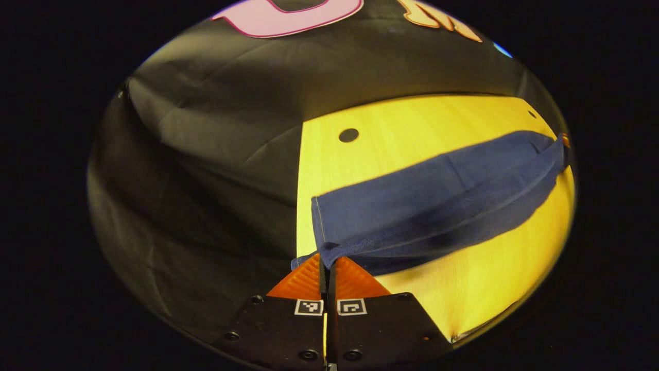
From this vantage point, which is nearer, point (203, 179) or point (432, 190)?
point (432, 190)

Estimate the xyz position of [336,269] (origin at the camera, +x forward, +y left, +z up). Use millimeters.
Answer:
(109, -5, -69)

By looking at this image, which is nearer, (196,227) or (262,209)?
(196,227)

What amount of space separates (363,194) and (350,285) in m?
0.25

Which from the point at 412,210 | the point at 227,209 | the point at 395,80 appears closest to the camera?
the point at 412,210

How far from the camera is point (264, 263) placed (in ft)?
1.86

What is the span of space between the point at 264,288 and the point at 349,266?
578 millimetres

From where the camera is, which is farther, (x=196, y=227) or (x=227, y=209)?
(x=227, y=209)

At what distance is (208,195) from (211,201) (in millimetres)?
29

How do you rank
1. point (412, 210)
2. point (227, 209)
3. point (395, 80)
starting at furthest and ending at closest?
1. point (227, 209)
2. point (395, 80)
3. point (412, 210)

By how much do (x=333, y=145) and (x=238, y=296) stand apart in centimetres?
61.8

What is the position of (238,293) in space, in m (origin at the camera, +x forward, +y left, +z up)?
(0.372, 0.297, -0.394)

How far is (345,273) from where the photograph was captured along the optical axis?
103mm

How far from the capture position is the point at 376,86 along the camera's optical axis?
0.40 metres

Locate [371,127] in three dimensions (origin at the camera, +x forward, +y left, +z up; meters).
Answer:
(0.418, -0.118, 0.191)

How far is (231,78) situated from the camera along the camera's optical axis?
0.30m

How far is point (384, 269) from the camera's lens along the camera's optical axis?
23.4 centimetres

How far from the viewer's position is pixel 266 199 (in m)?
0.71

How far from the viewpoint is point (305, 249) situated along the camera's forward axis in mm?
315

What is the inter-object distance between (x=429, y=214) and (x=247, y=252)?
0.61 meters

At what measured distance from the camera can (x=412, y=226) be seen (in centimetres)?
25.1

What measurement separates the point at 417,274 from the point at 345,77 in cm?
55.4

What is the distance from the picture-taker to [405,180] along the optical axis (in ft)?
1.01
